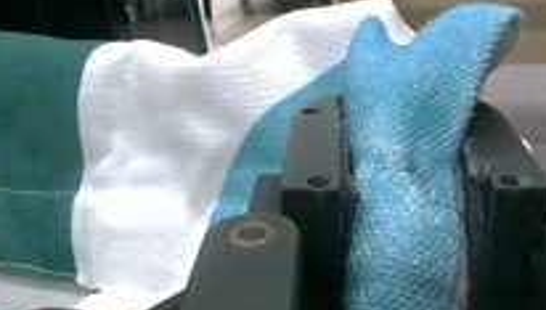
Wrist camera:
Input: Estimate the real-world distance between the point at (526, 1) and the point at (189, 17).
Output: 122.6 centimeters.
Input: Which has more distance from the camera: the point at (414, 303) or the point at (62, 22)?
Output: The point at (62, 22).
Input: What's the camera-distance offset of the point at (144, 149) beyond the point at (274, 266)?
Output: 10.7 centimeters.
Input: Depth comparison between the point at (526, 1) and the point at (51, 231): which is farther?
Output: The point at (526, 1).
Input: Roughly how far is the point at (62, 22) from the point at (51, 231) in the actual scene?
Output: 152.6 centimeters.
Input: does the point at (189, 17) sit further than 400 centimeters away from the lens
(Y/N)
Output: N.
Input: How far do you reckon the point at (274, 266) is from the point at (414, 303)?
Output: 2.4 centimeters.
